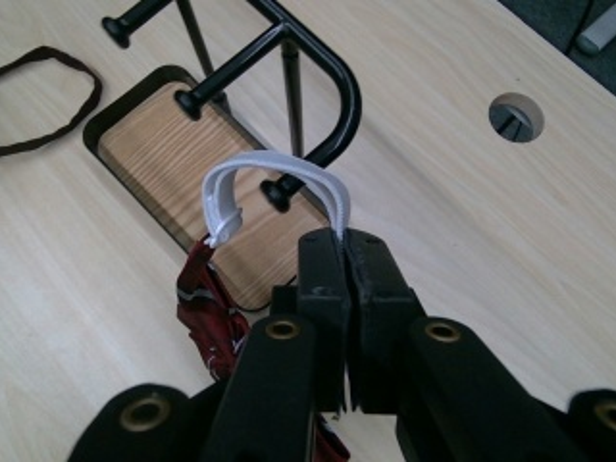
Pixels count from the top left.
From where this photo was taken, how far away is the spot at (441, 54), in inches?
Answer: 15.3 inches
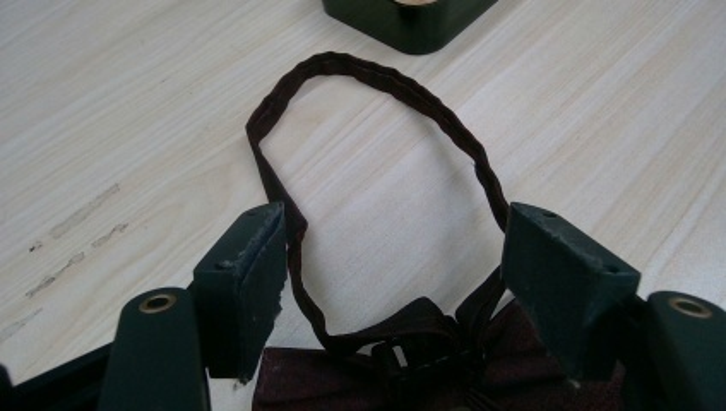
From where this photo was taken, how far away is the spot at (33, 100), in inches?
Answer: 9.6 inches
